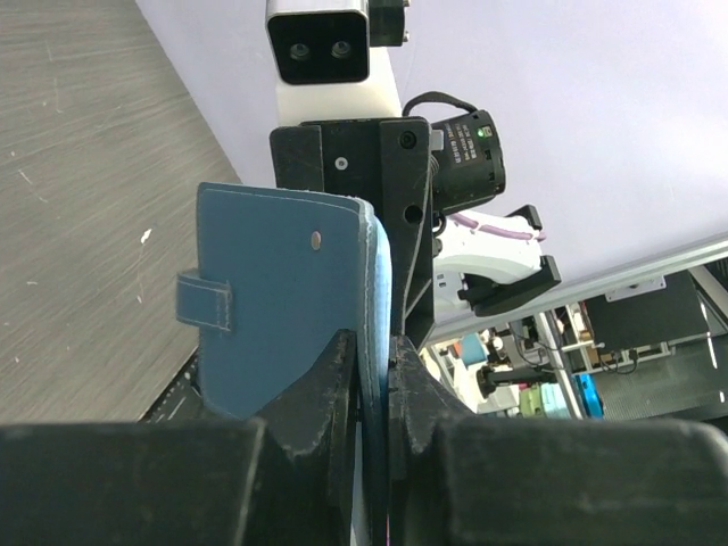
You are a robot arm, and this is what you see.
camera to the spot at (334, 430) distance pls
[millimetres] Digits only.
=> 71
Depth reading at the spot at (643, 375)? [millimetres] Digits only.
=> 4741
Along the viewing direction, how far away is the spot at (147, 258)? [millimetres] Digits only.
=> 616
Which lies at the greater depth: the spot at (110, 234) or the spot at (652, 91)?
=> spot at (652, 91)
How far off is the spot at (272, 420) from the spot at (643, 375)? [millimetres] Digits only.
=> 5513
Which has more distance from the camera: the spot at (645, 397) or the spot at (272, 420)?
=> spot at (645, 397)
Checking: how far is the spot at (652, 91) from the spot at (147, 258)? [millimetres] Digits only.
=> 757
